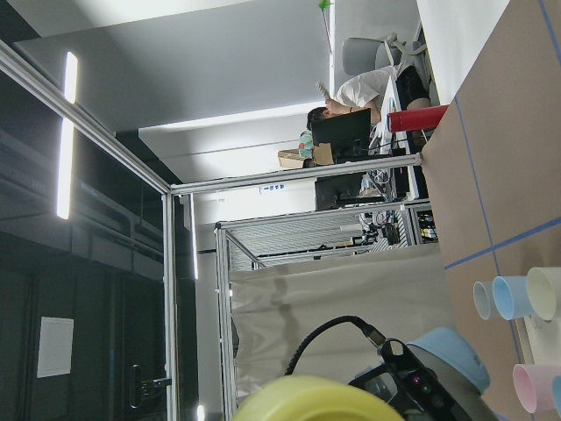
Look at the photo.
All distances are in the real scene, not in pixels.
point (379, 110) distance from point (476, 323): 178.0 centimeters.
camera depth of point (379, 110): 260.1 centimeters.
point (453, 147)/point (537, 224) closer to camera: Point (537, 224).
point (520, 184) → point (227, 362) length: 150.0 centimeters.
